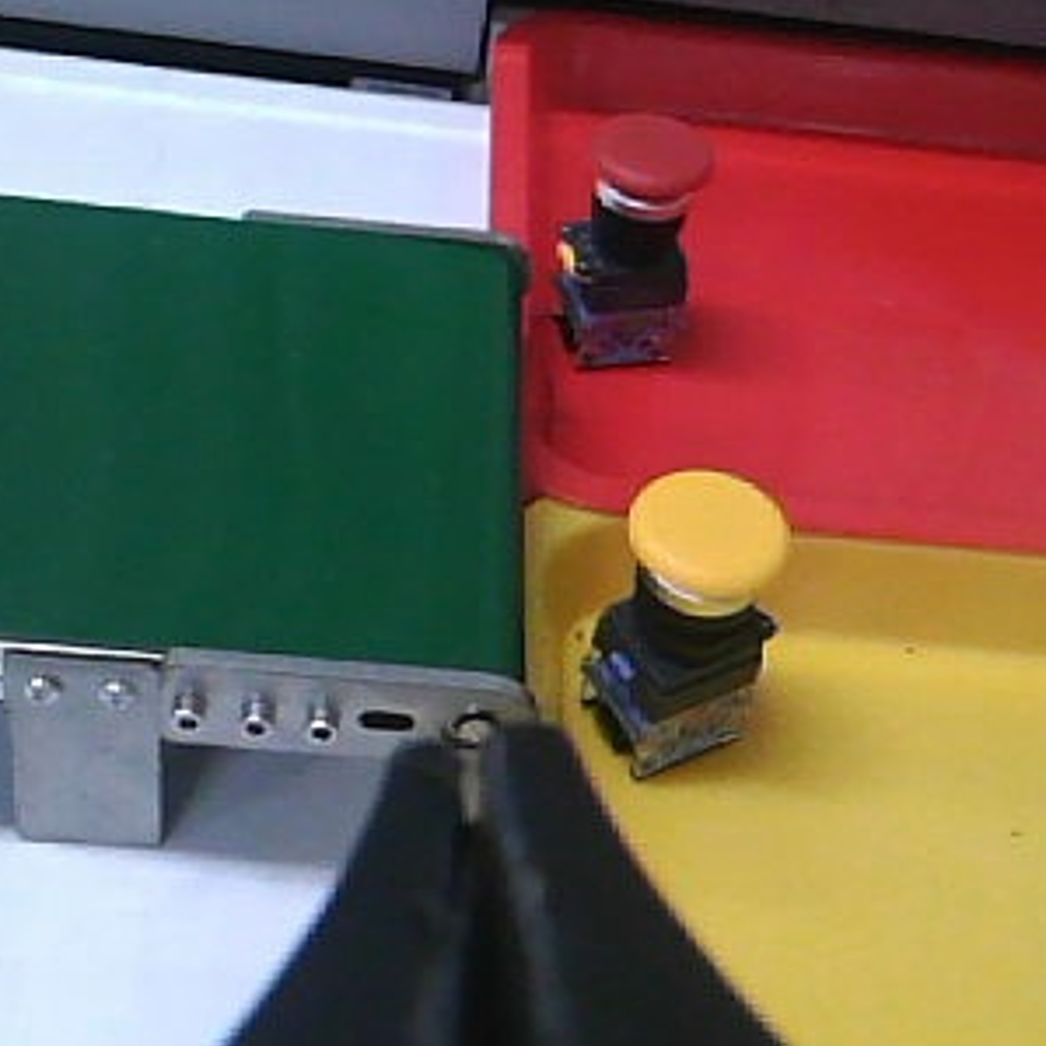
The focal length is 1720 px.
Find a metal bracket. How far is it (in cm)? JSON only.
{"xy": [96, 718], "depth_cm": 37.3}
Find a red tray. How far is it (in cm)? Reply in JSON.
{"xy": [1019, 302], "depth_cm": 59.3}
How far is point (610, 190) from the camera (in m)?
0.503
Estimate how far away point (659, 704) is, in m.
0.415
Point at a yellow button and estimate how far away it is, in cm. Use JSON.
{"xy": [708, 529], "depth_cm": 39.8}
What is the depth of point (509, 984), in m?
0.088
